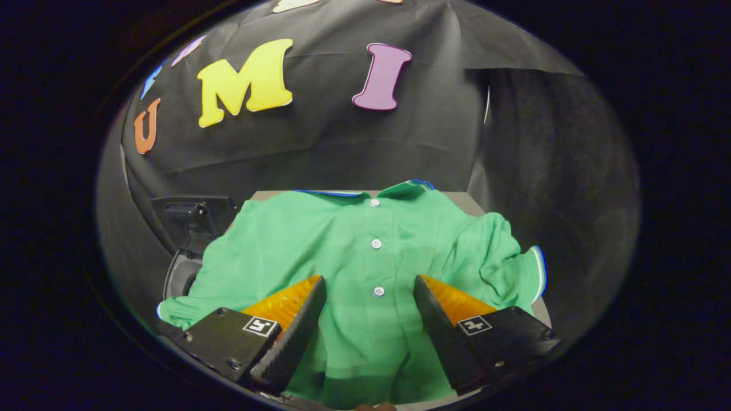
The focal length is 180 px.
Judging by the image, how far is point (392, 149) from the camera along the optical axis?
0.59 m

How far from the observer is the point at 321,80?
15.52 inches

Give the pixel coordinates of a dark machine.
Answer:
(191, 240)

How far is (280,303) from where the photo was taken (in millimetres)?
88

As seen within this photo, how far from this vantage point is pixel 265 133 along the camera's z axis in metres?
0.47

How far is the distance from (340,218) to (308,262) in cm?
5.7

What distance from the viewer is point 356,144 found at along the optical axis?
0.56 meters

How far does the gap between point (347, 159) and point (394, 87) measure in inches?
12.65

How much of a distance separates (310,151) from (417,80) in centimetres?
44.0

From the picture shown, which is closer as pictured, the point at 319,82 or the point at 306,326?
the point at 306,326

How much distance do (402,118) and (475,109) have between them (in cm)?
26.0

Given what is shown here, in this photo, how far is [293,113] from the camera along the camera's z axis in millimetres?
448

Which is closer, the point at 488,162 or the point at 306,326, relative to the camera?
the point at 306,326

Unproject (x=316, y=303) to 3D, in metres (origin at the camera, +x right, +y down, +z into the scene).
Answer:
(-0.036, 0.073, 0.104)

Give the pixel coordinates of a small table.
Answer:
(457, 200)

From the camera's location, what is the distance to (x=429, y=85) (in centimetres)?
42.7

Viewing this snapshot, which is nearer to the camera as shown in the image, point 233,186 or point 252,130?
point 252,130

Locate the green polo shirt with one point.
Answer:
(365,251)

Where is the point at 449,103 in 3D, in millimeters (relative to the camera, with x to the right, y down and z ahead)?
(252, -386, 454)

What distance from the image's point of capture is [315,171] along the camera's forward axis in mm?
594
